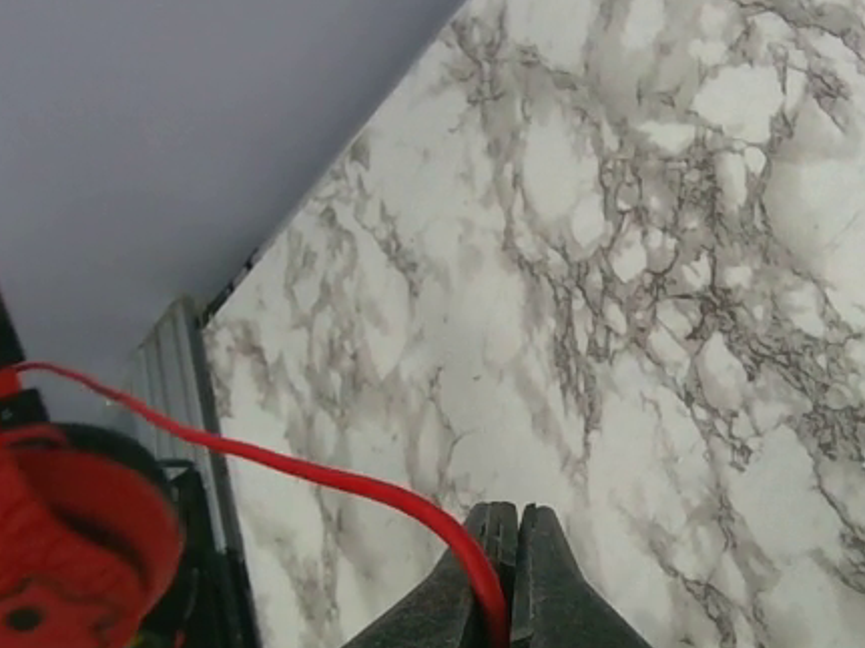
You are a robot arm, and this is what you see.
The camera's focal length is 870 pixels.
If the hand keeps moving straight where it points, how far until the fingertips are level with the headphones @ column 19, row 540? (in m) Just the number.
0.045
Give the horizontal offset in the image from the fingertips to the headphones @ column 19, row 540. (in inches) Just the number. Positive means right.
-5.6
